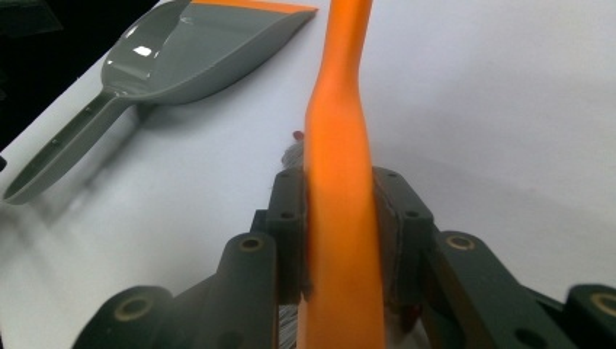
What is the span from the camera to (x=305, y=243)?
8.5cm

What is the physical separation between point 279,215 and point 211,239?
119 millimetres

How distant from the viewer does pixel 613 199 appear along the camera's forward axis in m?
0.12

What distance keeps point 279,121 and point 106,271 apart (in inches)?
5.83

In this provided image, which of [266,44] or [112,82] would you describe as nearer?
[266,44]

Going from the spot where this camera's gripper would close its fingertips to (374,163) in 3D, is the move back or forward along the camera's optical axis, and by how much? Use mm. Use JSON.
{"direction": "forward", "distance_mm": 52}

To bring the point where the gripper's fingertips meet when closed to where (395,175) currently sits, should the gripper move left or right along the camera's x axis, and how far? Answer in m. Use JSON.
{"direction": "right", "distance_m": 0.019}

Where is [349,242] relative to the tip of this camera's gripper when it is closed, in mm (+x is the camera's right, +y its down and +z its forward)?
(2, 11, -30)

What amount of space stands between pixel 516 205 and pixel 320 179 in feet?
0.30

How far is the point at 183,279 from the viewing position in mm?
176

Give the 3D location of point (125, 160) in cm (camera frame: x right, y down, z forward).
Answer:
(-14.7, -1.1, 25.5)

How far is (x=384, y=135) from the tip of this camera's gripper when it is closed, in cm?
7.2

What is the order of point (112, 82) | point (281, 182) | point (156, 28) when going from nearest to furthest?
point (281, 182)
point (112, 82)
point (156, 28)

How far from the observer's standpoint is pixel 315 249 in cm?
8.2

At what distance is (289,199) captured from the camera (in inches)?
3.32

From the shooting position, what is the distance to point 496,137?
0.482ft

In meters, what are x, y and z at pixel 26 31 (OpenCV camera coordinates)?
(-0.208, -0.105, 0.233)

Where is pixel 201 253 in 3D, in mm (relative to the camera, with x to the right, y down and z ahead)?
(-61, 46, 180)

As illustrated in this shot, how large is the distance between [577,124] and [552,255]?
6.1cm

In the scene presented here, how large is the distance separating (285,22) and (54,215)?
0.793 feet

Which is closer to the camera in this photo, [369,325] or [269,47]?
[369,325]

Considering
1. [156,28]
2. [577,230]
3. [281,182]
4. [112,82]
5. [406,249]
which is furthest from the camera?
[156,28]

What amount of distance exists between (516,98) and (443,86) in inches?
1.39

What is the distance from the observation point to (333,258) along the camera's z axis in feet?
0.26

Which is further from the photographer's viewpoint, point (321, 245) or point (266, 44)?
point (266, 44)

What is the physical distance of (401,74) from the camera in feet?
0.61

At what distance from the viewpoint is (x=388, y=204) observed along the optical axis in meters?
0.08
